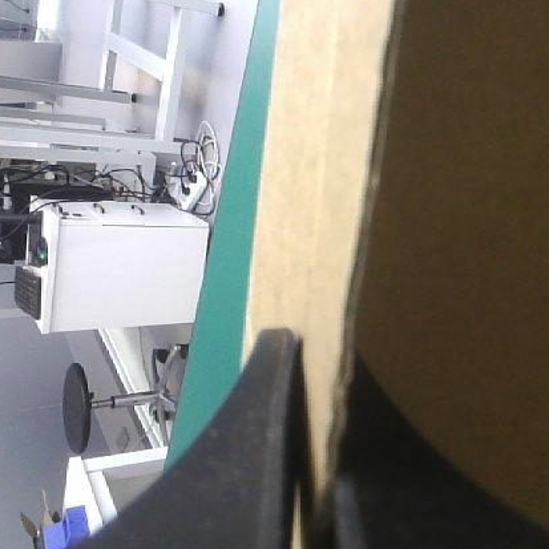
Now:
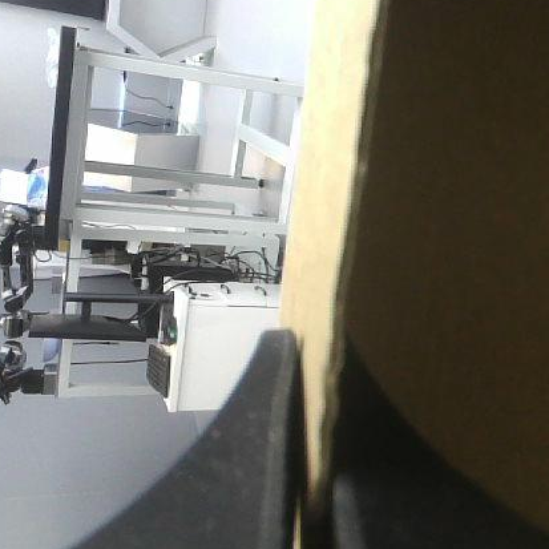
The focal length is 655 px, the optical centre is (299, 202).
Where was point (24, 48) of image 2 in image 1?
out of view
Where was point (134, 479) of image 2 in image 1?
[4, 401]
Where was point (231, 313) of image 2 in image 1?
[107, 232]
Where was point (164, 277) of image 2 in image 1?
[30, 196]
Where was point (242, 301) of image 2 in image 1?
[118, 220]
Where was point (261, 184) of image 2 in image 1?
[133, 98]
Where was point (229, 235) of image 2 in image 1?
[99, 153]
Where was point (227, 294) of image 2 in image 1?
[102, 213]
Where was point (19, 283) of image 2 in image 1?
out of view
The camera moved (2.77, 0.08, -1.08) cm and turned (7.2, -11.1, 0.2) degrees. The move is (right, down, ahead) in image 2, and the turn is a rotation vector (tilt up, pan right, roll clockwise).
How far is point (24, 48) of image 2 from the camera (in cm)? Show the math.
Same point in image 1: out of view, so can't triangulate
Depth ≈ 448.5 cm
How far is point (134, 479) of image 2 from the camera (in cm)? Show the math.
Same point in image 1: (4, 401)
Lens distortion: small
Without the rotation = (4, 401) rotated by (-7.2, 11.1, -0.2) degrees = (137, 479)
Parallax in x = 137 − 134 = 3 px, too small to triangulate
Depth ≈ 343.2 cm
